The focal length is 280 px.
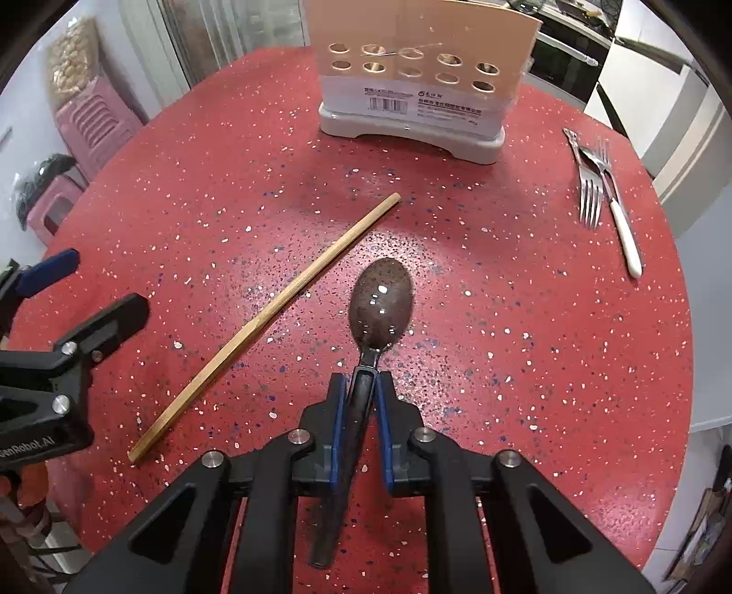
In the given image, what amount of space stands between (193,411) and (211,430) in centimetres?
1.5

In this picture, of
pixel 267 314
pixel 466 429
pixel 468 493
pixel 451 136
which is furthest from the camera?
pixel 451 136

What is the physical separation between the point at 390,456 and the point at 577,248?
0.628ft

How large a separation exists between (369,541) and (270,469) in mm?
83

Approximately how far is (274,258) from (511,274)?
0.140 m

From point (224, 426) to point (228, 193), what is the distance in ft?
0.534

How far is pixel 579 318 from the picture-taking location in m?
0.136

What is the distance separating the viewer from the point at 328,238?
161mm

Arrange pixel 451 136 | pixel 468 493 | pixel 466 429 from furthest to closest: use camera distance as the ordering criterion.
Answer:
pixel 451 136 > pixel 466 429 > pixel 468 493

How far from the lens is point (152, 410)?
0.126 m

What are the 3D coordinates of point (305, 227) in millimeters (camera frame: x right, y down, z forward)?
(-32, -52, 165)

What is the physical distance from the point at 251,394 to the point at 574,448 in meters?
0.179

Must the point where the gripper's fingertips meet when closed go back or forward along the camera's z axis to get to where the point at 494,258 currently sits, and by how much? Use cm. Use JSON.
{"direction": "forward", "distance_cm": 2.3}

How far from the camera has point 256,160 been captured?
0.643ft

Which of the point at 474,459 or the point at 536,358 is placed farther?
the point at 536,358

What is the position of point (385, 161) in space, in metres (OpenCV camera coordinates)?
(0.020, -0.111, 0.186)

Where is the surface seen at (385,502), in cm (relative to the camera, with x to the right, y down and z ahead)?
(1.3, 8.8, 10.8)

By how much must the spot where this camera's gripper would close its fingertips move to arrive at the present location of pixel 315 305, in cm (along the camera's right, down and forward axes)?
(-2.3, -4.0, 1.6)

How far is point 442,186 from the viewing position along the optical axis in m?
0.175

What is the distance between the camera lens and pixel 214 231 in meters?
0.169

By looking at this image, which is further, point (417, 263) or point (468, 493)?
point (417, 263)

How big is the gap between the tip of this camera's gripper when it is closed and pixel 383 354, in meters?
0.020

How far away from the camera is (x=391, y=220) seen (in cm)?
16.4

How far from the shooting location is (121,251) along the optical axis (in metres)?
0.173

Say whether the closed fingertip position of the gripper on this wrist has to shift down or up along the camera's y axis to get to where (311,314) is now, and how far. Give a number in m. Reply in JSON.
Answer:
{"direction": "up", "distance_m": 0.036}

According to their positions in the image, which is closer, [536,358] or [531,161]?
[536,358]

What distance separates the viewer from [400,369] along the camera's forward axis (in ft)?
0.431
